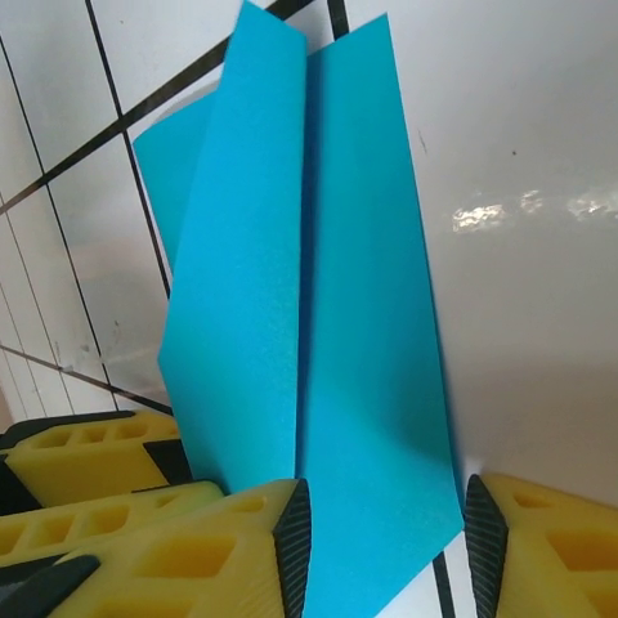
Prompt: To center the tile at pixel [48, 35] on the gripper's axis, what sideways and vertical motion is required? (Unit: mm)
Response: Left by 117 mm, up by 81 mm

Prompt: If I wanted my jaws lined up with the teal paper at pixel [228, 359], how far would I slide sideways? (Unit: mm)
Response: Left by 39 mm

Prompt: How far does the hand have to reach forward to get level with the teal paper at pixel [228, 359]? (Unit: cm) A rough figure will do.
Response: 4 cm

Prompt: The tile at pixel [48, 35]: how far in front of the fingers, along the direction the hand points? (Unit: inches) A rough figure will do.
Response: 5 in

